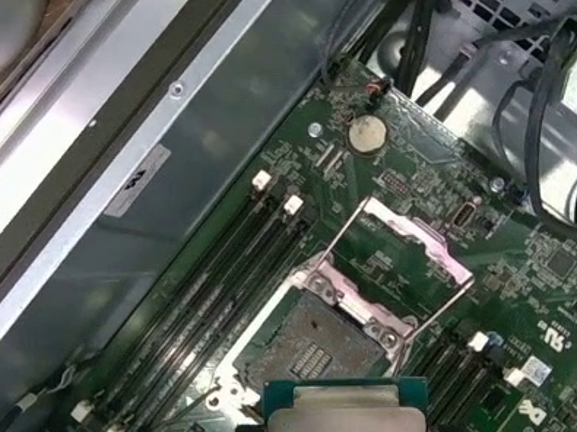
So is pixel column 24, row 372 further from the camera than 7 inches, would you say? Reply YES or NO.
YES.
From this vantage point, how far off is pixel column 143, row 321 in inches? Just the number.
12.1
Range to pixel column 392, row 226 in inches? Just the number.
11.9
